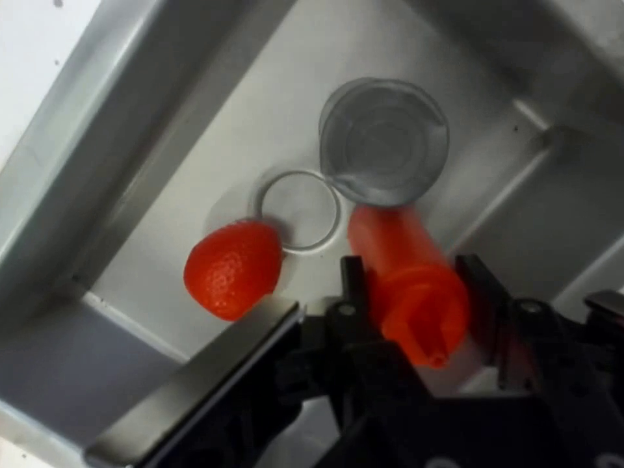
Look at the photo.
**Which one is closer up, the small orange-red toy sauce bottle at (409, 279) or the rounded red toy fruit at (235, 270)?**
the small orange-red toy sauce bottle

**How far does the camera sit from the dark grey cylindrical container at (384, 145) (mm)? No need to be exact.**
roughly 149 millimetres

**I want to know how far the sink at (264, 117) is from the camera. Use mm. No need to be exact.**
roughly 214 millimetres

